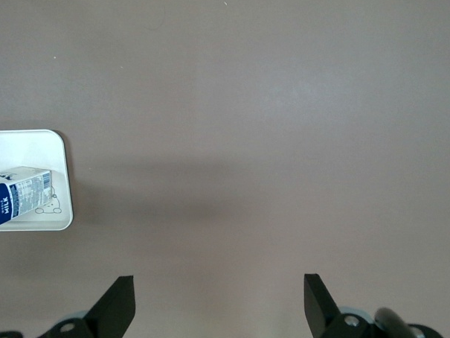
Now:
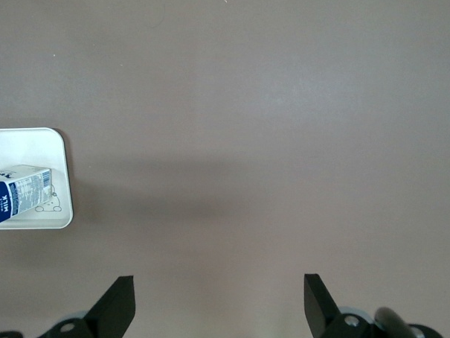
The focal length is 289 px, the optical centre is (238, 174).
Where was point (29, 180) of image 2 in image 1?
[29, 182]
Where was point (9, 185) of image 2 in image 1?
[9, 186]
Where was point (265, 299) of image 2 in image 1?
[265, 300]
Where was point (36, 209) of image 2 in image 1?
[36, 211]
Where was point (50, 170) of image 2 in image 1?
[50, 171]
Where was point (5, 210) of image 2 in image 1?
[6, 212]
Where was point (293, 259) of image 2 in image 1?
[293, 260]
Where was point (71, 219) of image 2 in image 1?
[70, 221]
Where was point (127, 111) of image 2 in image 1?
[127, 113]
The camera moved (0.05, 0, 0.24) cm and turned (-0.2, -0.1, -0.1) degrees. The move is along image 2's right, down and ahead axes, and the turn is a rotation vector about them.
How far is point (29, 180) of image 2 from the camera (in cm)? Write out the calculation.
Match in image 1: (29, 182)
Lens distortion: small
Corrected for the turn = (29, 182) rotated by (0.2, 0.1, 0.1) degrees = (30, 181)
Shift in x = 30 - 29 = 1 px, too small to triangulate
Depth by eye ≈ 55.1 cm
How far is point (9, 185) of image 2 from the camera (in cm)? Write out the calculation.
Match in image 1: (9, 186)
Lens distortion: small
Corrected for the turn = (9, 186) rotated by (0.2, 0.1, 0.1) degrees = (10, 185)
Shift in x = 10 - 9 = 1 px, too small to triangulate
Depth by eye ≈ 50.6 cm
